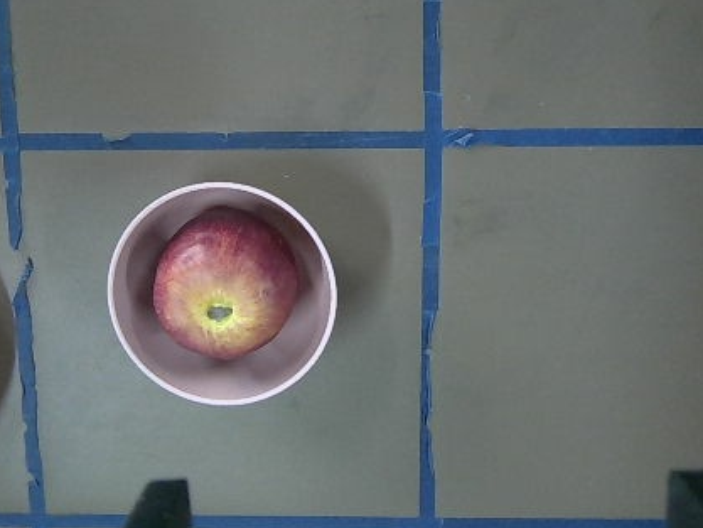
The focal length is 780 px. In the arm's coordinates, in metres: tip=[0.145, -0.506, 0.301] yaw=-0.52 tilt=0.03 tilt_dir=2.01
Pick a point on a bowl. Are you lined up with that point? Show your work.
Bowl: pixel (203, 378)
Going straight down, the gripper lands at: (404, 267)
Gap right in the image ≈ -0.112 m
Gap up in the image ≈ -0.055 m
Image right, in the arm's axes = (cos(yaw), sin(yaw)) = (cos(-0.52), sin(-0.52)) = (0.868, -0.497)
Image up, in the arm's axes = (-sin(yaw), cos(yaw)) = (0.497, 0.868)
Move = gap right × image right + gap up × image up = -0.112 × (0.868, -0.497) + (-0.055) × (0.497, 0.868) = (-0.125, 0.008) m
Goal = tip + move = (0.145, -0.506) + (-0.125, 0.008) = (0.020, -0.498) m
Distance to move = √((-0.125)² + 0.008²) = 0.125 m
Lined up (within 0.02 m)? 0.125 ≥ 0.02, so no
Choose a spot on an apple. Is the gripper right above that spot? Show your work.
Apple: pixel (225, 285)
Going straight down, the gripper lands at: (404, 267)
Gap right in the image ≈ -0.090 m
Gap up in the image ≈ 0.003 m
Image right, in the arm's axes = (cos(yaw), sin(yaw)) = (cos(-0.52), sin(-0.52)) = (0.868, -0.497)
Image up, in the arm's axes = (-sin(yaw), cos(yaw)) = (0.497, 0.868)
Move = gap right × image right + gap up × image up = -0.090 × (0.868, -0.497) + 0.003 × (0.497, 0.868) = (-0.077, 0.047) m
Goal = tip + move = (0.145, -0.506) + (-0.077, 0.047) = (0.068, -0.459) m
Distance to move = √((-0.077)² + 0.047²) = 0.090 m
Lined up (within 0.02 m)? 0.090 ≥ 0.02, so no
